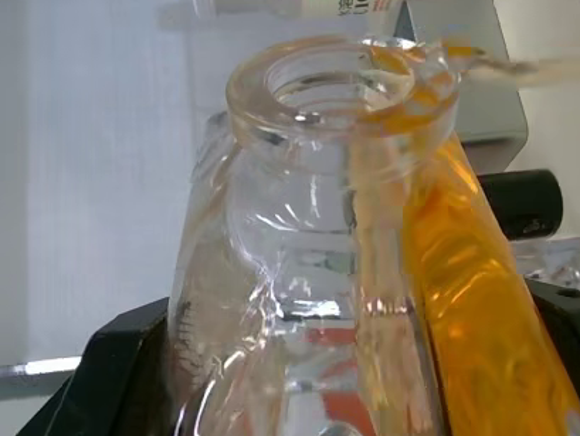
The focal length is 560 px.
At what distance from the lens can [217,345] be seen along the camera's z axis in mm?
72

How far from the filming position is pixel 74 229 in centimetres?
66.6

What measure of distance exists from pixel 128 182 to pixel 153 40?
0.185 metres

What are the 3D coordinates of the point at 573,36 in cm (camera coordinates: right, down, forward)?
(13.3, -8.5, 26.5)

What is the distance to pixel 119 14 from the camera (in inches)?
28.16

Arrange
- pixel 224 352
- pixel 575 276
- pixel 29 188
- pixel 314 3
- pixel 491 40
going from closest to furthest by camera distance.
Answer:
pixel 224 352 → pixel 575 276 → pixel 491 40 → pixel 314 3 → pixel 29 188

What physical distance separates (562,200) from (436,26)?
132mm

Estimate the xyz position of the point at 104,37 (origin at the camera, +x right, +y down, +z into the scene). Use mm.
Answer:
(-231, -224, 706)

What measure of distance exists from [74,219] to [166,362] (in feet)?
2.106

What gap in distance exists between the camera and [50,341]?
64.3 centimetres

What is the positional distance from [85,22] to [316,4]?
36.7 cm

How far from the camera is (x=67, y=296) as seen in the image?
652 millimetres

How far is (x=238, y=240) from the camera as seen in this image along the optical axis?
0.080m

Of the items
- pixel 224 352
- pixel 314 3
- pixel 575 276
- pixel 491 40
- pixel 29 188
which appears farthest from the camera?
pixel 29 188

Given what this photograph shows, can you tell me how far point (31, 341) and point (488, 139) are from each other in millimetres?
557

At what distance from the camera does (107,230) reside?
66.9cm

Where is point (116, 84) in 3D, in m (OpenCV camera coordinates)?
(-0.214, -0.164, 0.699)

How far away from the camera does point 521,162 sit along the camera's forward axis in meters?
0.325

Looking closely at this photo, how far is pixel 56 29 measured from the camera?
703mm

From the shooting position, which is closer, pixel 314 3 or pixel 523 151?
pixel 523 151

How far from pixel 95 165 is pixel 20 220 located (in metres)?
0.109

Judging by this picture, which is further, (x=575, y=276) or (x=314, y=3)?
(x=314, y=3)

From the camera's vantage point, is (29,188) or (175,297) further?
(29,188)
